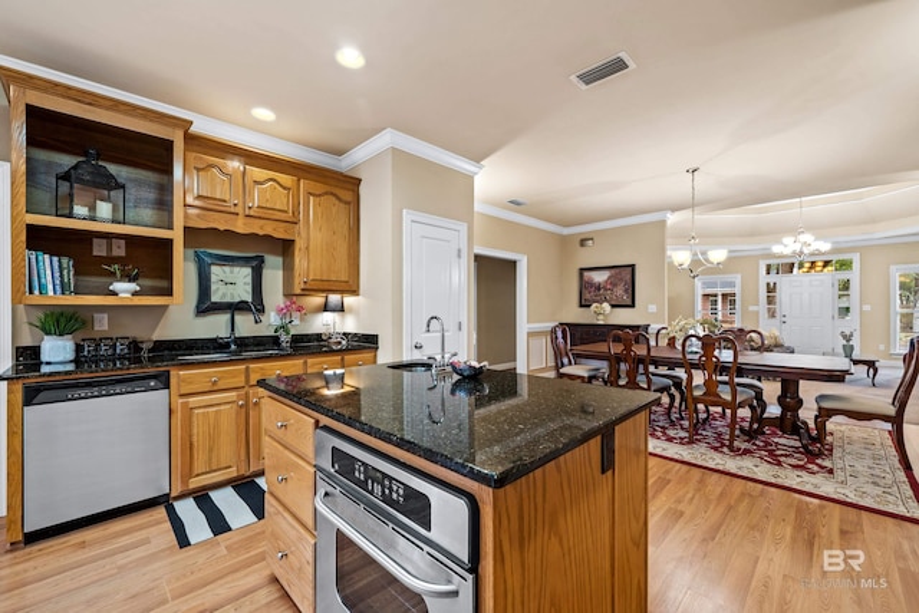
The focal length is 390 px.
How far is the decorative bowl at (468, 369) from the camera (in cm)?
186.0
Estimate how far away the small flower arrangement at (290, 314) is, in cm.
336.5
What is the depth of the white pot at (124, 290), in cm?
261.7
